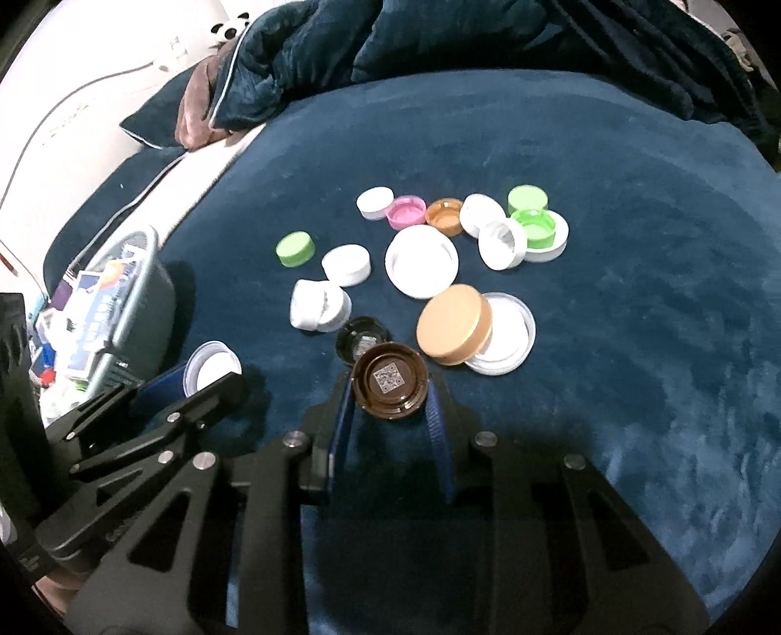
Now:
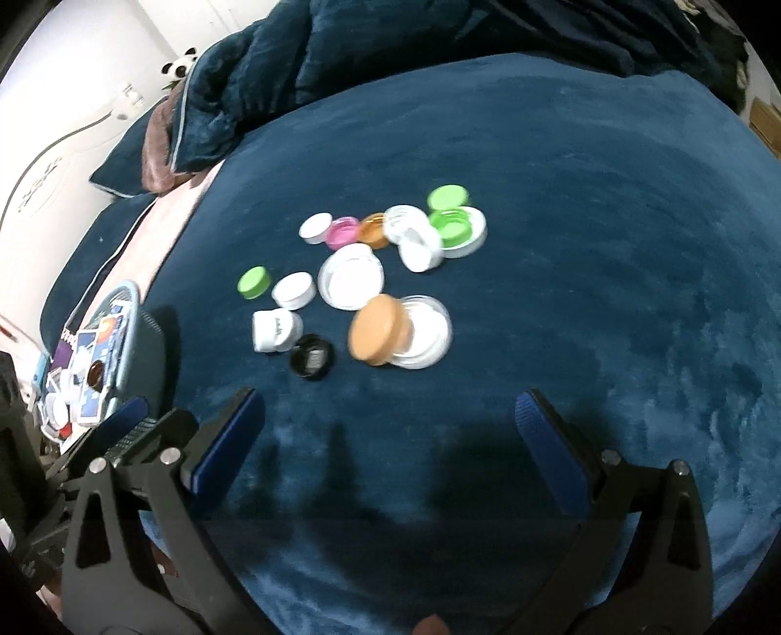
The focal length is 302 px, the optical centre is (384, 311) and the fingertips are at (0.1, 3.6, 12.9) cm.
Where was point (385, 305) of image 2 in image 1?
[472, 299]
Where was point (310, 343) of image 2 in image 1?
[362, 327]
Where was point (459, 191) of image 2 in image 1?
[540, 194]
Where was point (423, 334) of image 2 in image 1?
[503, 338]
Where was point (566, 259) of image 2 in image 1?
[640, 284]
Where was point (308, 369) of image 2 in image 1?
[356, 357]
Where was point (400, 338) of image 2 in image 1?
[485, 338]
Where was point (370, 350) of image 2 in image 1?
[449, 346]
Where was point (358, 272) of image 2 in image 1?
[428, 258]
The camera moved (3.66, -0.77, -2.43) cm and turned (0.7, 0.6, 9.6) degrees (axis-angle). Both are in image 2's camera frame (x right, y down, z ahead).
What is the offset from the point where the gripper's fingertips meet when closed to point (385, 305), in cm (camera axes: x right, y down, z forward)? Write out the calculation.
In image 1: (472, 299)
Lens distortion: small
With the camera's turn undone = (472, 299) rotated by (-0.7, -0.6, -9.6) degrees = (466, 289)
Shift in x = 466 − 385 = 81 px
Pixels from centre = 466 − 384 = 82 px
Depth = (focal length × move right − pixels from centre × move ahead) ÷ shift = (302 × 3.66 − 82 × (-2.43)) ÷ 81 = (1105.32 − (-199.26)) ÷ 81 = 1304.58 ÷ 81 = 16.1 cm
Right of the camera = (x − centre x) × depth ÷ focal length = (385 − 384) × 16.1 ÷ 302 = 0.1 cm
Down from the camera = (y − centre y) × depth ÷ focal length = (305 − 311) × 16.1 ÷ 302 = -0.3 cm
Offset = (right, down, depth) − fingertips = (0.1, -0.3, 16.1) − (0.1, 3.6, 12.9) = (0.0, -3.9, 3.2) cm
Between the fingers? no
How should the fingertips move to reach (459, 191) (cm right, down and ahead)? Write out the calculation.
In image 1: (540, 194)
Lens distortion: too large to triangulate
Depth ≈ 20.7 cm
Right of the camera ≈ 5.6 cm
Down from the camera ≈ -9.0 cm
Offset = (right, down, depth) − fingertips = (5.6, -9.0, 20.7) − (0.1, 3.6, 12.9) = (5.5, -12.6, 7.8) cm
Between the fingers? no
